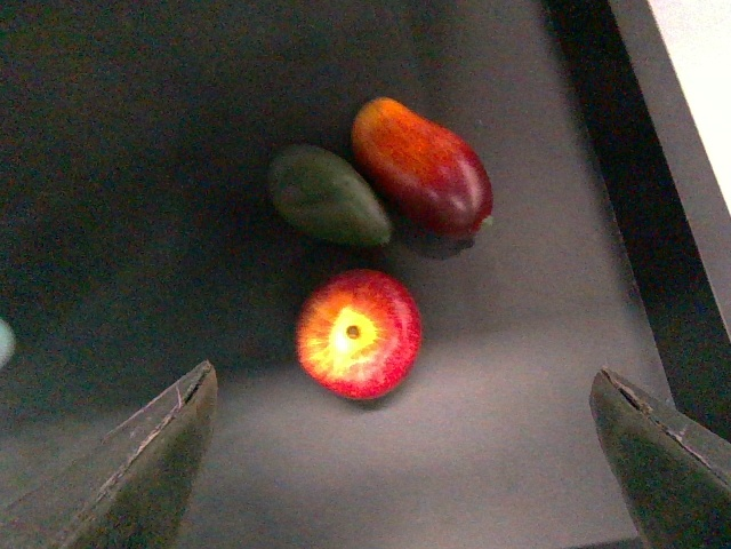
Is the apple or is the dull green fruit at (329, 198) the farther one from the camera?
The dull green fruit
need width of the red-orange oblong fruit at (423, 164)
(Unit: cm)
About 6.3 centimetres
Give your best guess for how wide the dull green fruit at (329, 198) is. (Unit: cm)
About 5.5 centimetres
Please, the length of the red-orange oblong fruit at (423, 164), in cm?
About 12.2 centimetres
Give an estimate of the overall length of the dull green fruit at (329, 198). (Unit: cm)
About 9.9 centimetres
Please compute the straight-line distance between the red-orange oblong fruit at (423, 164) and the apple at (356, 332). (Unit: cm)
About 12.2 centimetres
